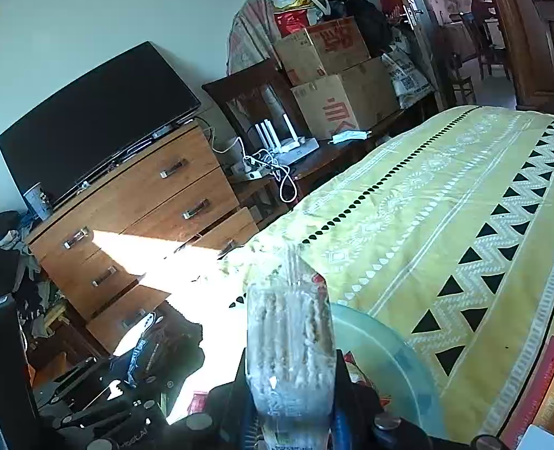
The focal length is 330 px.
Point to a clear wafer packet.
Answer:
[291, 347]

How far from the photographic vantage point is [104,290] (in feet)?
3.559

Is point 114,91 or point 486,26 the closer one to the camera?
point 114,91

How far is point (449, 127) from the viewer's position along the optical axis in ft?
3.004

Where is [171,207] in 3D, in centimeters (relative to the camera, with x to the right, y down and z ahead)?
(-38.8, -7.0, 119.0)

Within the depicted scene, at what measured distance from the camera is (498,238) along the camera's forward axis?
0.462m

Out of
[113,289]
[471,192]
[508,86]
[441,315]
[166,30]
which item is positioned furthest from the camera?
[508,86]

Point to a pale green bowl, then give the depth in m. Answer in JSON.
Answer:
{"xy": [407, 374], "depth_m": 0.241}

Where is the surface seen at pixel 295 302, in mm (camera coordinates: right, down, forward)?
(6, 23, 98)

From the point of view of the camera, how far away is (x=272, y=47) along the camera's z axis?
1657 mm

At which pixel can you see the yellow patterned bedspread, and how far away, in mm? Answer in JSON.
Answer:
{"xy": [510, 217], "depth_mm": 490}

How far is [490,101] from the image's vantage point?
101.99 inches

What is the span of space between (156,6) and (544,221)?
1799 millimetres

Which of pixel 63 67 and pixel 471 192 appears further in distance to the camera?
pixel 63 67

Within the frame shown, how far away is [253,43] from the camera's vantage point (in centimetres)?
163.2

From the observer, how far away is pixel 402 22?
5.717ft

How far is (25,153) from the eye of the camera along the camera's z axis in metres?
1.072

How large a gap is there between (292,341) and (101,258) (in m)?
1.169

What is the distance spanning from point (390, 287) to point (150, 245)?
0.936m

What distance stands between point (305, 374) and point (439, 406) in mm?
189
